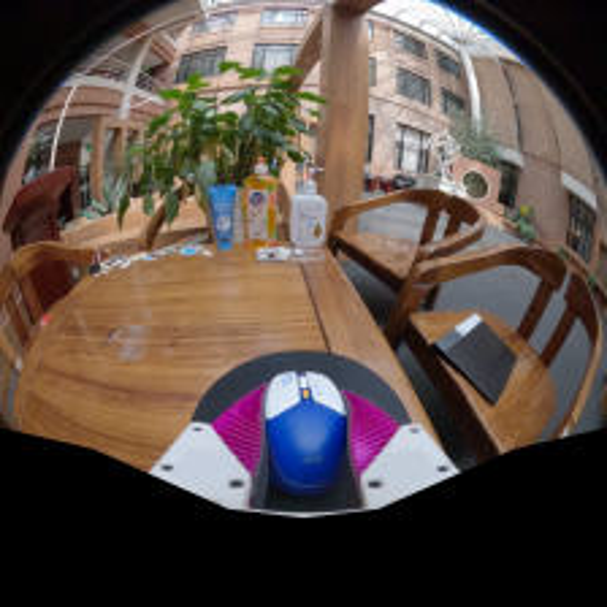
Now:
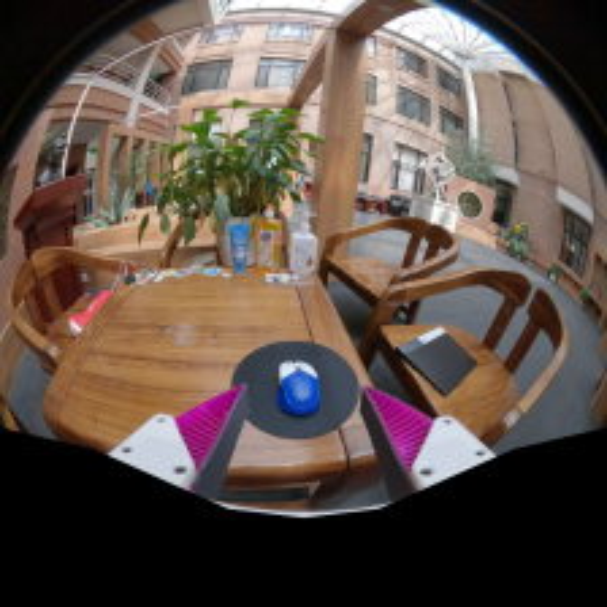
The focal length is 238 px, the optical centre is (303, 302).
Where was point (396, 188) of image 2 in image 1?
[400, 168]
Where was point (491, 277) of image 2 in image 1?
[526, 256]
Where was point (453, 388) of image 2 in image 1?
[500, 394]
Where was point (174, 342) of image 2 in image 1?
[119, 355]
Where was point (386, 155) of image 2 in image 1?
[388, 136]
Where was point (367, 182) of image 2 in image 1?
[370, 163]
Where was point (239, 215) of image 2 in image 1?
[228, 183]
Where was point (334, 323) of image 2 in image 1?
[360, 317]
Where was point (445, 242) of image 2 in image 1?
[469, 216]
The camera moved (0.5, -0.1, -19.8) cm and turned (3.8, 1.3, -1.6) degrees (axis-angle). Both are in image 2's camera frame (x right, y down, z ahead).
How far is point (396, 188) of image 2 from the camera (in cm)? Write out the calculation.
In image 1: (400, 168)
Lens distortion: too large to triangulate
Depth by eye ≈ 614.7 cm
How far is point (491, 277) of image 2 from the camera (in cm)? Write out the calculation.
In image 1: (526, 256)
Lens distortion: too large to triangulate
Depth by eye ≈ 77.6 cm
